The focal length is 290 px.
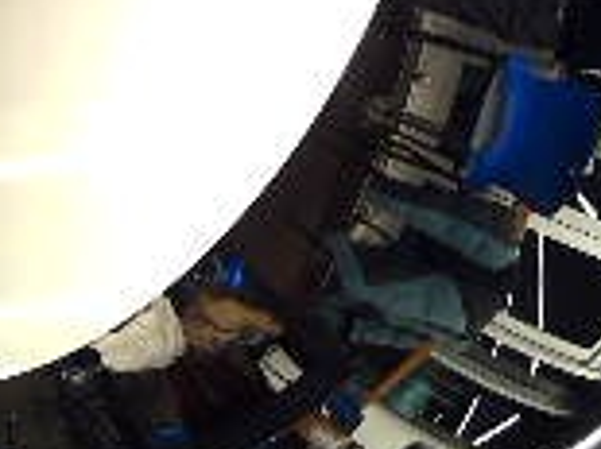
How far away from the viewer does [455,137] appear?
1783 millimetres

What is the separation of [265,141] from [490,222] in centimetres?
110.3

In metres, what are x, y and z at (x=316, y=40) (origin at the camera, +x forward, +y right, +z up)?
(0.136, 0.011, 0.095)

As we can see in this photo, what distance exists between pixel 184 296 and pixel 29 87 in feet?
3.33

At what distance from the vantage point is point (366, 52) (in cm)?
138.6

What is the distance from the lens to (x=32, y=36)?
0.180 ft

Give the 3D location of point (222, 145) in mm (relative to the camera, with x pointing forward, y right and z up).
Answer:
(138, -37, 37)

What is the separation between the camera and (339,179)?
6.219ft

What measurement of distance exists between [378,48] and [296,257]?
1.41 m

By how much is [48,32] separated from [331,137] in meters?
1.59

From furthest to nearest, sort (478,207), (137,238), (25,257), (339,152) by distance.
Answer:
(339,152)
(478,207)
(137,238)
(25,257)

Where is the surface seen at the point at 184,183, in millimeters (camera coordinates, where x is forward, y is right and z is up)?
(137, -55, 16)

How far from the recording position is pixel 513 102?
2.835 ft

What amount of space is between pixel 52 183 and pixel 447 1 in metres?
1.26

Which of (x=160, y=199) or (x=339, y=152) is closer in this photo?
(x=160, y=199)

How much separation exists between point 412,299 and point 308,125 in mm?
1018

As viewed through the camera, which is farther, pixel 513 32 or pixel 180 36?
pixel 513 32

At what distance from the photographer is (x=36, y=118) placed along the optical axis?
0.07m

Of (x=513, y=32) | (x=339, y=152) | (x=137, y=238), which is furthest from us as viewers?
(x=339, y=152)

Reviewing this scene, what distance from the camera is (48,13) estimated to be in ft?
0.17

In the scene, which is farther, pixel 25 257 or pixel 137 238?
pixel 137 238

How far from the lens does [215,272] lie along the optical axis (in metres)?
1.08

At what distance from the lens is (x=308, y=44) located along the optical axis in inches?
5.29
